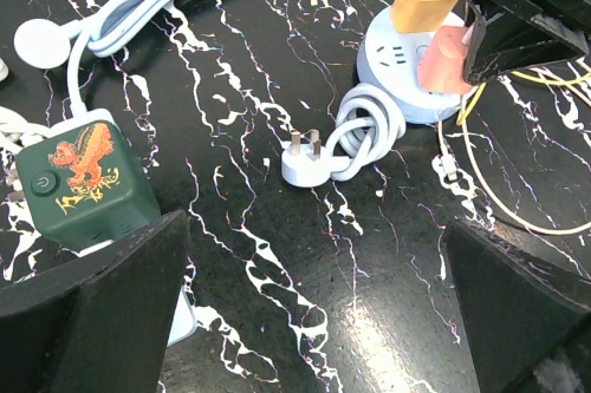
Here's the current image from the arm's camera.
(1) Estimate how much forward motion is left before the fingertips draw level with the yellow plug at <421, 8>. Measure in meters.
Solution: 0.23 meters
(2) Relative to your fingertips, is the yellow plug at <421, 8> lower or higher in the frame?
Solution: higher
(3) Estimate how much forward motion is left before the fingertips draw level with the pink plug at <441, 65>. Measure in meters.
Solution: 0.17 meters
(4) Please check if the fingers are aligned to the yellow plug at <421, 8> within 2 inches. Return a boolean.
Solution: false
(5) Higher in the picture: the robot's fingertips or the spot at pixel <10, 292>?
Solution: the robot's fingertips
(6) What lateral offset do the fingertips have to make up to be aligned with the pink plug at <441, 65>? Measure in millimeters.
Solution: 79 millimeters right
